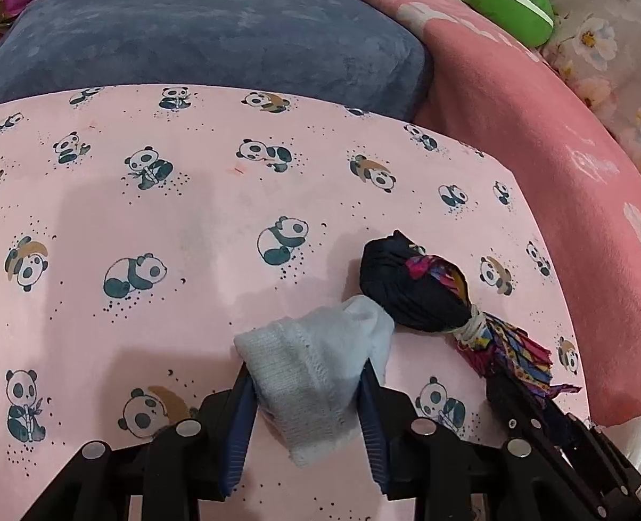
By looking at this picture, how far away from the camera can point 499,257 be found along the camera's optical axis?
22.8 centimetres

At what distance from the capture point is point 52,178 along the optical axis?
0.501 feet

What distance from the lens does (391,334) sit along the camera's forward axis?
0.138 meters

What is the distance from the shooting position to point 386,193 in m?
0.219

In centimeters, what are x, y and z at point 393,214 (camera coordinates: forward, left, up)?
(21.0, -4.8, 3.0)

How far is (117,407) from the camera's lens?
11.1 centimetres

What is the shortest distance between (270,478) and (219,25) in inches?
17.94

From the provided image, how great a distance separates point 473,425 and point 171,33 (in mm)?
466

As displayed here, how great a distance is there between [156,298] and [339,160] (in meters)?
0.150

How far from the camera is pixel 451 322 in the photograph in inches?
5.97

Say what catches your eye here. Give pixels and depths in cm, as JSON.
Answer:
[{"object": "pale grey-blue sock", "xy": [320, 361], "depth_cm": 10.6}, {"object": "blue-grey cushion", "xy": [208, 36], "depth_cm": 31.4}, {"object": "pink panda-print sheet", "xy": [91, 233], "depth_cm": 14.5}]

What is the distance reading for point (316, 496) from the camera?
0.387ft

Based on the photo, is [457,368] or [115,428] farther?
[457,368]

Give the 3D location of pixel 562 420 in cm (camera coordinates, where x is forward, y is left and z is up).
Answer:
(12.5, -13.3, -8.3)

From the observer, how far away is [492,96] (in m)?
0.397

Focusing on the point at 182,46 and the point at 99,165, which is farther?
the point at 182,46

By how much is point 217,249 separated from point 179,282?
0.087ft

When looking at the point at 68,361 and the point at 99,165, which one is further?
the point at 99,165
